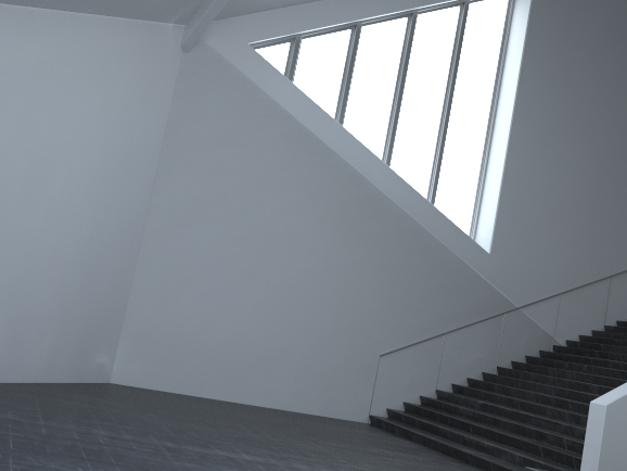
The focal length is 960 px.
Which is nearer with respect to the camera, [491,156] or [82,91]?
[82,91]

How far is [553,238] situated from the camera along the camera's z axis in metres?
20.9

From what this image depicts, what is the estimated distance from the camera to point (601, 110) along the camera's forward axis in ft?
71.3

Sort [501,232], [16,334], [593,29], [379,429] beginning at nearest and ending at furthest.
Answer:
[16,334], [379,429], [501,232], [593,29]

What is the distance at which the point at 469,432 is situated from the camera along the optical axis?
16.2 metres

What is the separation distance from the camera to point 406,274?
18683mm

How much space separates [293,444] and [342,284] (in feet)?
19.4

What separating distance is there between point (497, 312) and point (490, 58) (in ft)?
17.7

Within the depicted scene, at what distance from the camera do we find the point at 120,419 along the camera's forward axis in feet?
36.3

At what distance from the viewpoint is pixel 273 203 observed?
17.0 meters

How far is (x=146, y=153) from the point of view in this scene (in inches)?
600

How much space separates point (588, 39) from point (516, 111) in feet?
9.14

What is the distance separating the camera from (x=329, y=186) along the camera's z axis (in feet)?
57.8

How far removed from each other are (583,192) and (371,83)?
573 cm

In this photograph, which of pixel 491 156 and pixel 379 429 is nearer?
pixel 379 429

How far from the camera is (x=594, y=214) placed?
21.6 metres

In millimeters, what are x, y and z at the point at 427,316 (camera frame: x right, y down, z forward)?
(2212, 1558, 19011)

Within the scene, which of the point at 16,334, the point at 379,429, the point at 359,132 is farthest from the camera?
the point at 359,132

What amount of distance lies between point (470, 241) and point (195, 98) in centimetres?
667

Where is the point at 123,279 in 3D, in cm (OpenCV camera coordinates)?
(-302, 70, 1516)

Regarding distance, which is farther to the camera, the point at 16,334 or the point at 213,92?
the point at 213,92

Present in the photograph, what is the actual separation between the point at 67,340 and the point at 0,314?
1.96m

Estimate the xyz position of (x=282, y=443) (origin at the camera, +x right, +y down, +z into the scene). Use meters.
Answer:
(-0.39, 2.57, 12.12)
